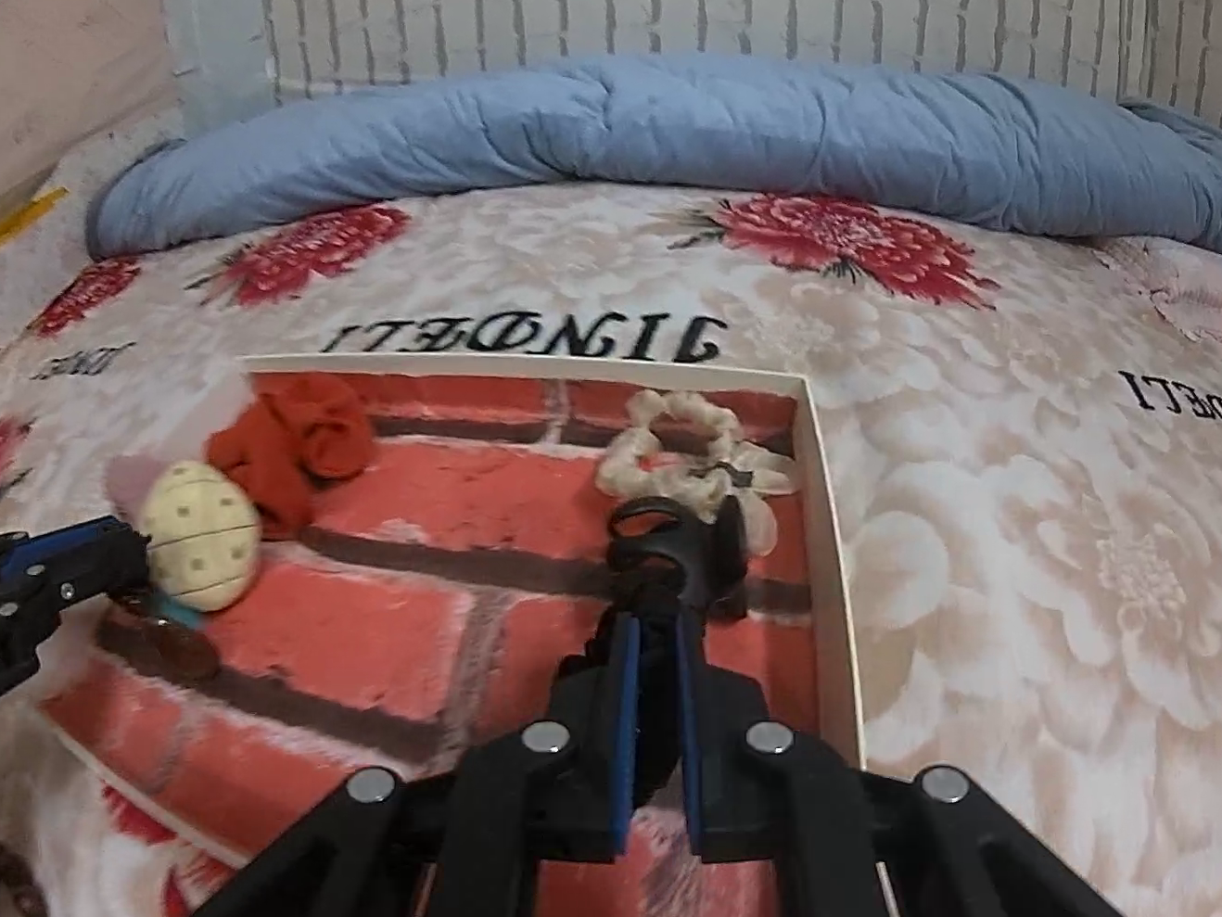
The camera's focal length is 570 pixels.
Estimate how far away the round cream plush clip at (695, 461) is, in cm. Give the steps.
Real size ≈ 7.1 cm
Opposite edges: (623, 432), (775, 494)
Apparent size = √((775 - 623)² + (494 - 432)²) = 164 px
Depth = focal length × real size / apparent size = 570 × 7.1 / 164 = 24.7 cm
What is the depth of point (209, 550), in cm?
17.5
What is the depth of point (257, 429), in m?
0.21
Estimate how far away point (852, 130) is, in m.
0.53
